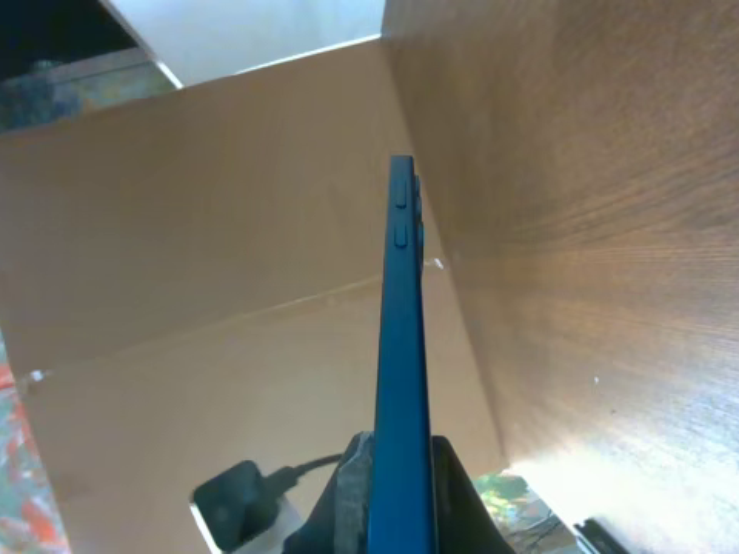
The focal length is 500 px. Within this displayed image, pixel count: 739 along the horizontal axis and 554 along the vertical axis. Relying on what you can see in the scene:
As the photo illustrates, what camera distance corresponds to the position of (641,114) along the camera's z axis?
271 millimetres

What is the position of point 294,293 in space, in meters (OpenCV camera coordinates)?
(-0.129, 0.028, 0.895)

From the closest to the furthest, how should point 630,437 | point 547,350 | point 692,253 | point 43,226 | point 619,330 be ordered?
1. point 692,253
2. point 619,330
3. point 630,437
4. point 547,350
5. point 43,226

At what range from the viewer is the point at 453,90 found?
0.585 metres

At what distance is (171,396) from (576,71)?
2.670ft

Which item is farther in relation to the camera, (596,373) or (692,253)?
(596,373)

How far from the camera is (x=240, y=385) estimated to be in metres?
0.892

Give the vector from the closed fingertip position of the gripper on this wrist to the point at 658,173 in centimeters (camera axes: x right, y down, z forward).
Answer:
(15.7, -9.4, 17.6)

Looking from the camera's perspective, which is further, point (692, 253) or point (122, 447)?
point (122, 447)

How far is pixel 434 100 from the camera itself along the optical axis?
26.43 inches

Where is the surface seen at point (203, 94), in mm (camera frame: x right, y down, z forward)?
(-285, -317, 891)

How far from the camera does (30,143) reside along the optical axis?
34.42 inches

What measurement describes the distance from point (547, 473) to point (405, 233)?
0.647 meters

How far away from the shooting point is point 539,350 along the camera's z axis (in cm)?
55.1

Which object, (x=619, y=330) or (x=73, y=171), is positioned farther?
(x=73, y=171)

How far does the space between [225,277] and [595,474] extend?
0.653 metres

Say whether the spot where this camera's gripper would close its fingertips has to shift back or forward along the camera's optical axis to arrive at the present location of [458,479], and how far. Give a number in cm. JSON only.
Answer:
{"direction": "back", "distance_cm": 2.2}

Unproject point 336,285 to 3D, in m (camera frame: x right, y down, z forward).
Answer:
(-0.057, 0.015, 0.898)

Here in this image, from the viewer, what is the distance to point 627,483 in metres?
0.426

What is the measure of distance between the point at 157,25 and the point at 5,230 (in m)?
0.448

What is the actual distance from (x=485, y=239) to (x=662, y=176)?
0.362 m

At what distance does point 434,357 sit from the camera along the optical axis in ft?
2.984

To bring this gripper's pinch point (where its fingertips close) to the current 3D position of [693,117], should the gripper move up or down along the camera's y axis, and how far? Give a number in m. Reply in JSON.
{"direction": "up", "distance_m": 0.114}

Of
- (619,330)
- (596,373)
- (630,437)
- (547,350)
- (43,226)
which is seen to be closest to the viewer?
(619,330)

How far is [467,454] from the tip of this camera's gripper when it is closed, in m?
0.891

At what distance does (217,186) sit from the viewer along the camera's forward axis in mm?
890

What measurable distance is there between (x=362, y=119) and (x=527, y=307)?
510 mm
